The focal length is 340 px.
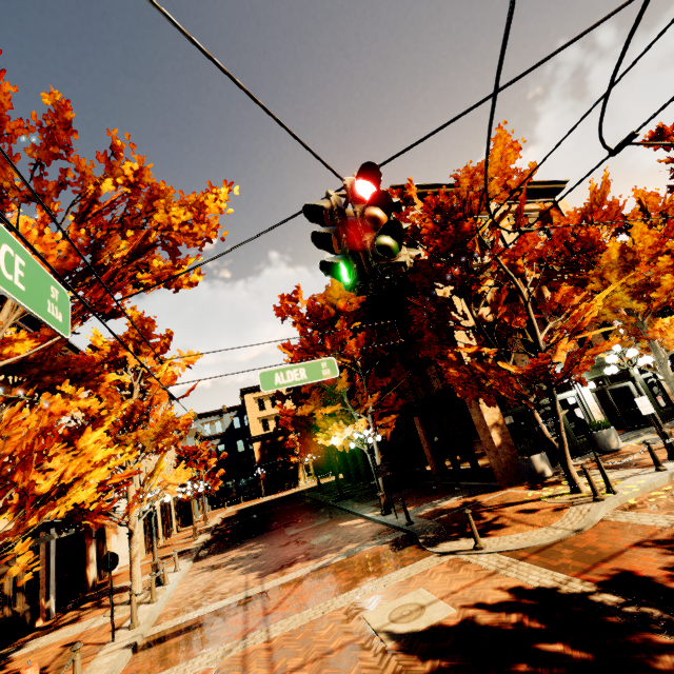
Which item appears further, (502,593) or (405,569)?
(405,569)

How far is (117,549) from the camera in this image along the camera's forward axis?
20703 millimetres

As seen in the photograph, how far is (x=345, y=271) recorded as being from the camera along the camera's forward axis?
2.80 metres

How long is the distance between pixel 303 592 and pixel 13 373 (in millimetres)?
8416

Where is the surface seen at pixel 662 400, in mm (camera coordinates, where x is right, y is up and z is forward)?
(15732, -3075, 16266)

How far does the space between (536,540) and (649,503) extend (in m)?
2.95

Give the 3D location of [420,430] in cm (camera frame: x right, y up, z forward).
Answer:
(452, -503, 1820)

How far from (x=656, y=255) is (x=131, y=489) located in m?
21.0

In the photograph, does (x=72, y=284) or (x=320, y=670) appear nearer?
(x=320, y=670)

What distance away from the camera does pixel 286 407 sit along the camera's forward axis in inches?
1868

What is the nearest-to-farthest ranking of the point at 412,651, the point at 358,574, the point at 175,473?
1. the point at 412,651
2. the point at 358,574
3. the point at 175,473

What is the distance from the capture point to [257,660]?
6.03 meters

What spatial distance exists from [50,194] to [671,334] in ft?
56.2

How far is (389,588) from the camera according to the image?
7.40 meters

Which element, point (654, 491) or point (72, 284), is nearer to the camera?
point (72, 284)

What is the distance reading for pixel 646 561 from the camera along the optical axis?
5609 millimetres

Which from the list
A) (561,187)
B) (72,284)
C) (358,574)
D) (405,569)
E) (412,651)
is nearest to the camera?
(412,651)

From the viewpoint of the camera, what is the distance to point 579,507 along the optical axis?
856 cm

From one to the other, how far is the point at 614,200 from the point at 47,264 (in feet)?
51.5

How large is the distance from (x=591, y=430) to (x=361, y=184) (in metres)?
15.8

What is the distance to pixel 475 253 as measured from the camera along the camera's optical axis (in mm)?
10188

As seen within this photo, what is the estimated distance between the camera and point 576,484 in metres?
9.59

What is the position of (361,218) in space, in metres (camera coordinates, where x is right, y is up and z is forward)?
(0.20, 0.96, 2.74)
